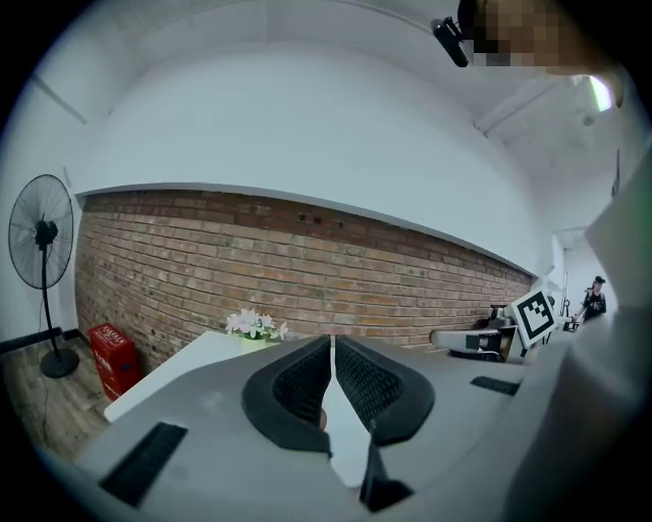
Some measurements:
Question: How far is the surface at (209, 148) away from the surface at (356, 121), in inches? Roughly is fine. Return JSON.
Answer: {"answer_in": 29}

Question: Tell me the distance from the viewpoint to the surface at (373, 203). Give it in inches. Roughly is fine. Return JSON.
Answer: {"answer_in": 25}

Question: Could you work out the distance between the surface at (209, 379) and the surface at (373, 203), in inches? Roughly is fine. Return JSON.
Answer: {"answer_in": 28}

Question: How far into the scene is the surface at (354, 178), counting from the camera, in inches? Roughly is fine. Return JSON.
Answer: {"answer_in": 24}

